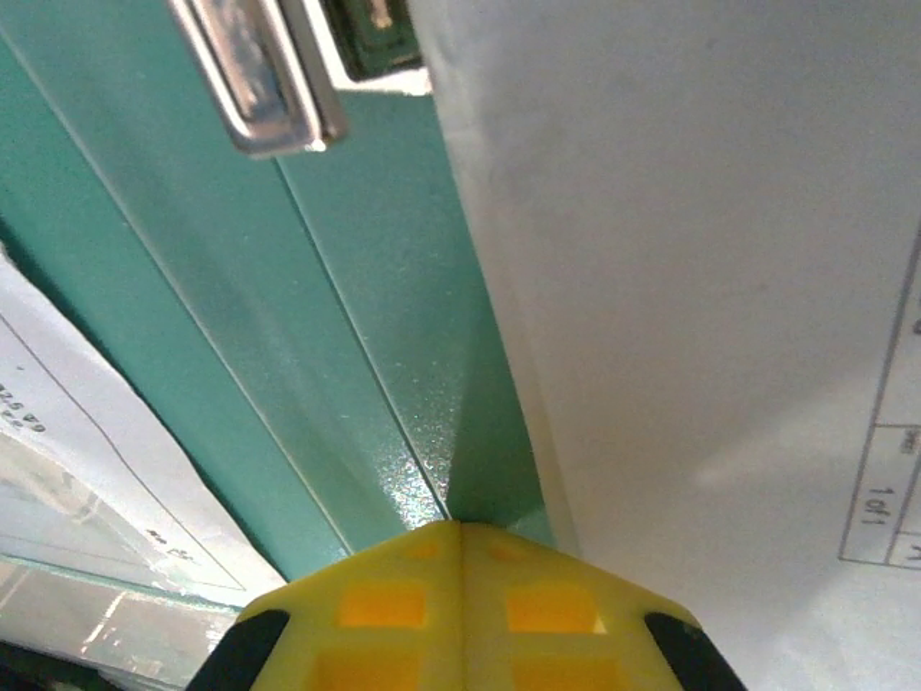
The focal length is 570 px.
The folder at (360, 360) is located 4.3 centimetres from the end effector's fingertips.
